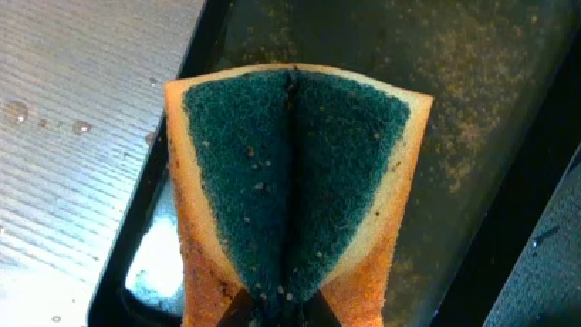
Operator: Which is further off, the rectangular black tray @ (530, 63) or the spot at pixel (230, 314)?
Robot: rectangular black tray @ (530, 63)
